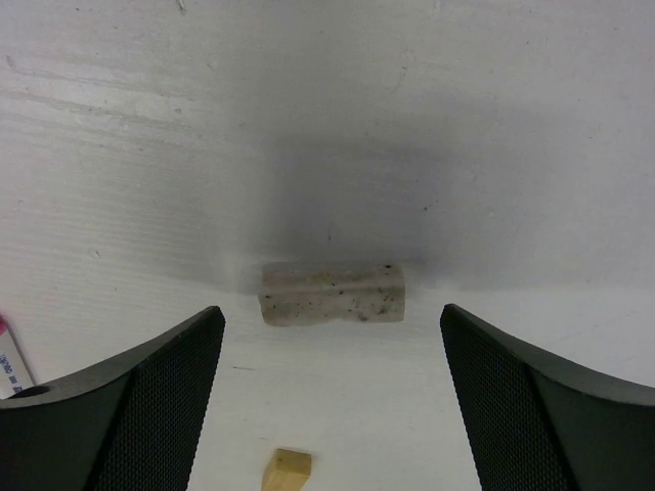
closest to lens, the surface at (365, 192) or the surface at (105, 30) = The surface at (105, 30)
the surface at (332, 397)/the surface at (135, 233) closer to camera = The surface at (135, 233)
the surface at (374, 307) compared to the surface at (35, 54), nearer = The surface at (35, 54)
